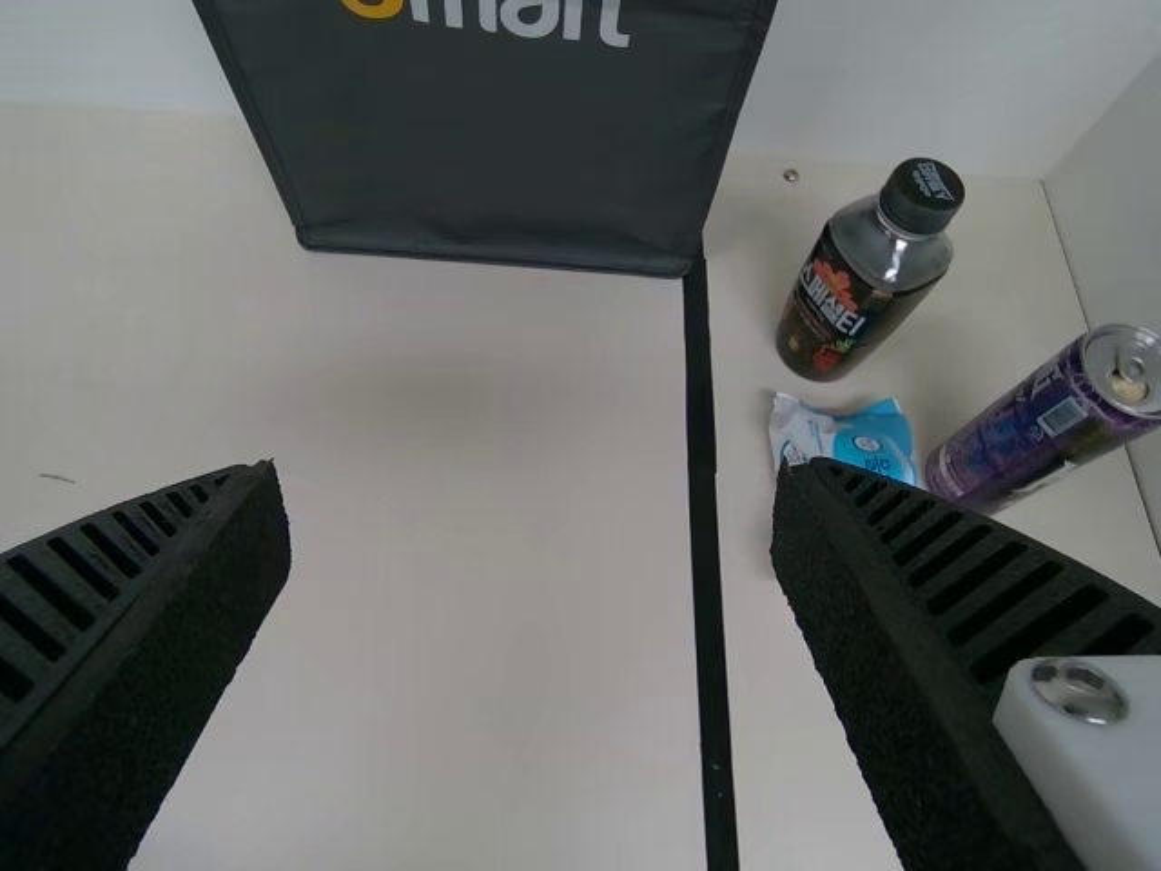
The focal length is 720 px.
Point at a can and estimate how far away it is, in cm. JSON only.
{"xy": [1091, 400], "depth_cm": 35.2}
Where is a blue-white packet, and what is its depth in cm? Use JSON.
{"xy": [868, 436], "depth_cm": 43.0}
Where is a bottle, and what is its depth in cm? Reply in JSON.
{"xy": [880, 254], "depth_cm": 40.1}
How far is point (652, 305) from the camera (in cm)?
52.4
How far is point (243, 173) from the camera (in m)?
0.544
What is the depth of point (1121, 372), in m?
0.353
